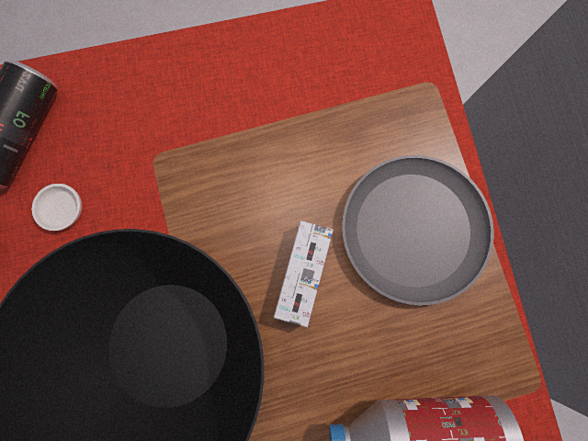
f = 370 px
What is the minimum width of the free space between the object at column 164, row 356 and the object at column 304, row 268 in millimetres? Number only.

30

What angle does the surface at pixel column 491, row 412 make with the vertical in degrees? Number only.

35

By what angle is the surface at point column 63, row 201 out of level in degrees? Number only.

0

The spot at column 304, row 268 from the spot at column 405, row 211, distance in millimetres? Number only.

136

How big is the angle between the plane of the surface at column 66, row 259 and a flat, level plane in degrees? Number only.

77

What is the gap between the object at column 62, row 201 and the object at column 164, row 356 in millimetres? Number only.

86

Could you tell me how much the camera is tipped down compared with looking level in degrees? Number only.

82

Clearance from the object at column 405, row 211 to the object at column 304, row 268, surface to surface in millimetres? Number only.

12

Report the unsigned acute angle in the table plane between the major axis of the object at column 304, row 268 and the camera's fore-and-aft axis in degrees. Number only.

17

